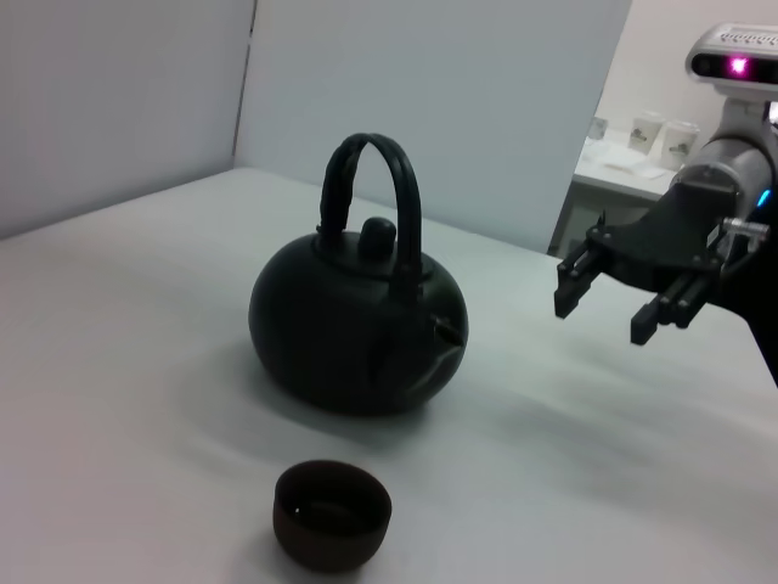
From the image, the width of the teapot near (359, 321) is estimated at 4.6 inches.
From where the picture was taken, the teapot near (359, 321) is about 15.6 inches away.
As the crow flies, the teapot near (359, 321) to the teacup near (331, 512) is 3.9 inches.
